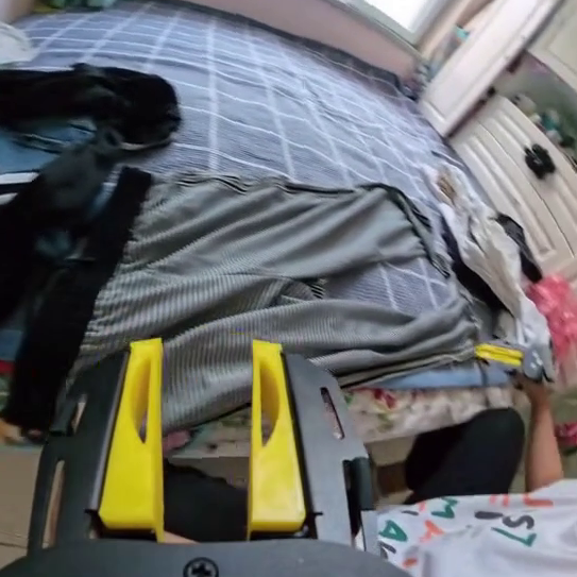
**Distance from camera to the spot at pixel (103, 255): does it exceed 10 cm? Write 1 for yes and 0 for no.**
1

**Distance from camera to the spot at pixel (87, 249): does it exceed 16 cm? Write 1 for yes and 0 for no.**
1

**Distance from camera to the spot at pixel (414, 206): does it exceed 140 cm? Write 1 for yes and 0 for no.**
0

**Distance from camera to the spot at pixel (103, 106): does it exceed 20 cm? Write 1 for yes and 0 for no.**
1

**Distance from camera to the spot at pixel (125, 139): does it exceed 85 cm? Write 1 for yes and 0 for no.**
0

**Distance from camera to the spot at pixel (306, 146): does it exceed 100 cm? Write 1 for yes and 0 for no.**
0

